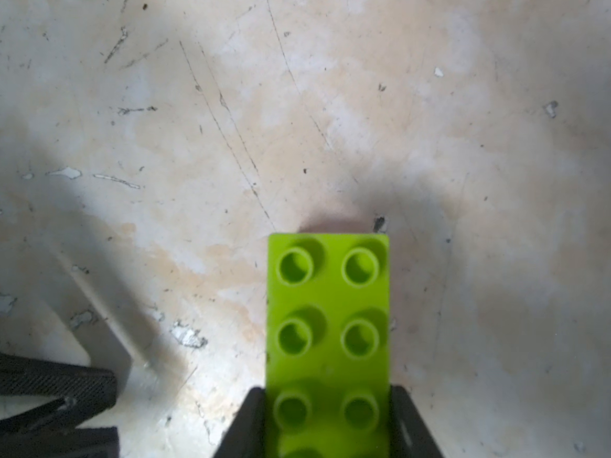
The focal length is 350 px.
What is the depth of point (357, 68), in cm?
13.5
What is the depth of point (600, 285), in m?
0.126
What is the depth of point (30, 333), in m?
0.135
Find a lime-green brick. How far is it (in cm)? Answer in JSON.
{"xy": [327, 275], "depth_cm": 8.4}
